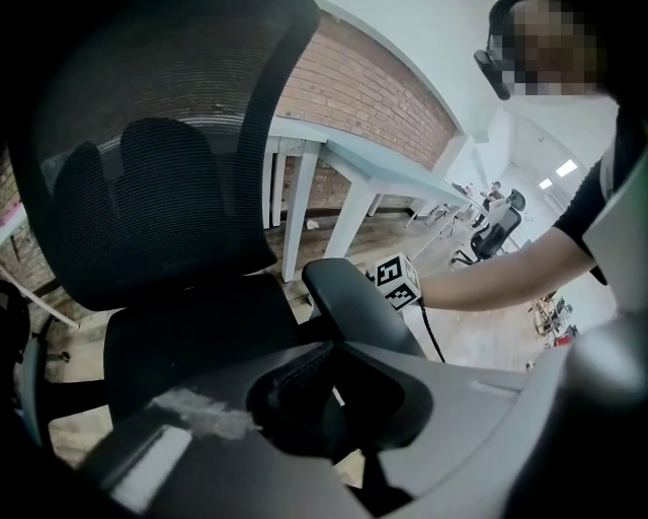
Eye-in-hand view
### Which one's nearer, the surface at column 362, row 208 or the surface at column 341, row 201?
surface at column 362, row 208

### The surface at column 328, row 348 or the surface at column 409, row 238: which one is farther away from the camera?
surface at column 409, row 238

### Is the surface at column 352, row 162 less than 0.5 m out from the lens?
Yes.

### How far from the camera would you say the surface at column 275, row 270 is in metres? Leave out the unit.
0.920

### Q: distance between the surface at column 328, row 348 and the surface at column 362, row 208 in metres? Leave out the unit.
0.375

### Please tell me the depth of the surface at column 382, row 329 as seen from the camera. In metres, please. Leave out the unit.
0.166

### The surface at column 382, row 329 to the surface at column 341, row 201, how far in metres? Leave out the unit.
1.395

